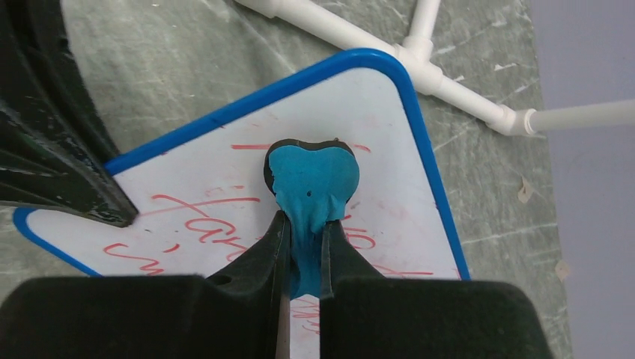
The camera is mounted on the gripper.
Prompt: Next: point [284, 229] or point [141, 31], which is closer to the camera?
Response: point [284, 229]

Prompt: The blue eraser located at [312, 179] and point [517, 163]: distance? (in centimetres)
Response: 46.6 centimeters

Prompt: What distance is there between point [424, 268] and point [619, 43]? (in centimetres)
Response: 44.2 centimeters

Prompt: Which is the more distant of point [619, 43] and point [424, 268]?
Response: point [619, 43]

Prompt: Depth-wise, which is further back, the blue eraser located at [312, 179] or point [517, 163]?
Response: point [517, 163]

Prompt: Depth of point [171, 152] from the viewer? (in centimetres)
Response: 13.9 centimeters

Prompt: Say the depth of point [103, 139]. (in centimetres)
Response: 14.2 centimeters

